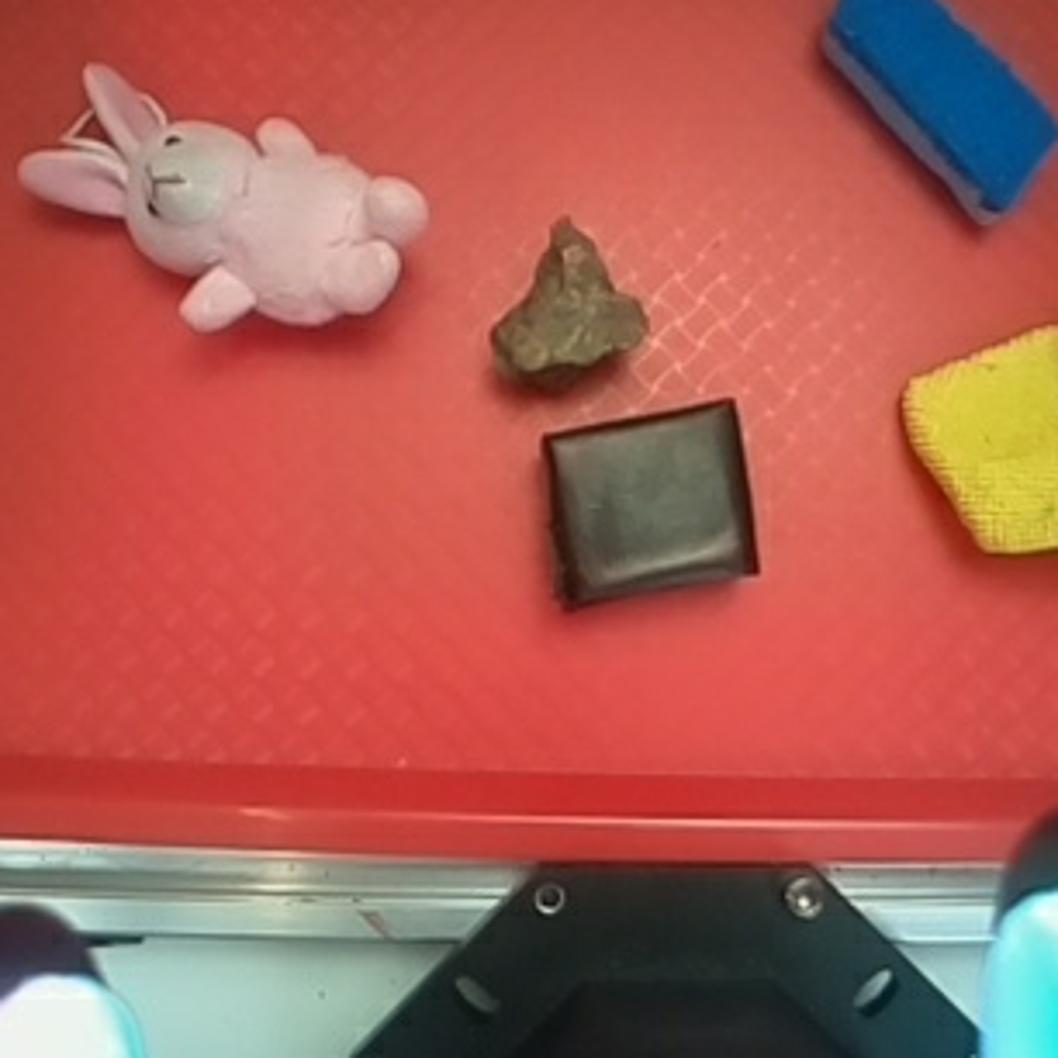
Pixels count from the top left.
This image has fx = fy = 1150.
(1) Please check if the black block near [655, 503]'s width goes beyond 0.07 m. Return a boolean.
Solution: false
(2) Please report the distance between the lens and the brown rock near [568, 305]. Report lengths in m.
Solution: 0.274
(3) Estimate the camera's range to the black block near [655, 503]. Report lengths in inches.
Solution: 10.4
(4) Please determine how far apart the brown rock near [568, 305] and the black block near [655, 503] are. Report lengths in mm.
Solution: 52
